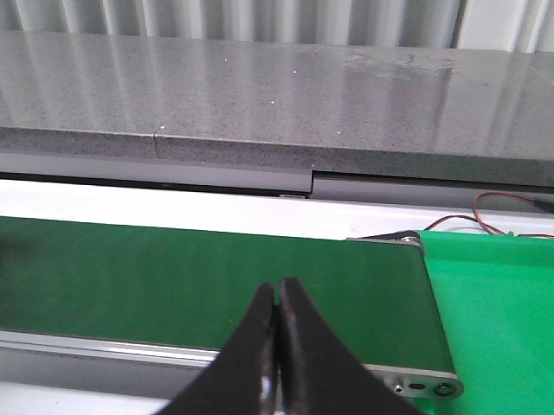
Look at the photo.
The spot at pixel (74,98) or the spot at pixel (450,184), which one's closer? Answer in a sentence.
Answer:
Between the spot at pixel (450,184) and the spot at pixel (74,98), the one closer to the camera is the spot at pixel (450,184).
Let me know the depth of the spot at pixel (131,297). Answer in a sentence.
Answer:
Seen from the camera, the spot at pixel (131,297) lies at a depth of 37.6 centimeters.
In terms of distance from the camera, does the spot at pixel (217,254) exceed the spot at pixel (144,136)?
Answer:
no
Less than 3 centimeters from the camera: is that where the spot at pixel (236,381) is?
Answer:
no
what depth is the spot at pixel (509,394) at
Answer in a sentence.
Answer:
Judging by eye, the spot at pixel (509,394) is 37.1 centimeters from the camera.
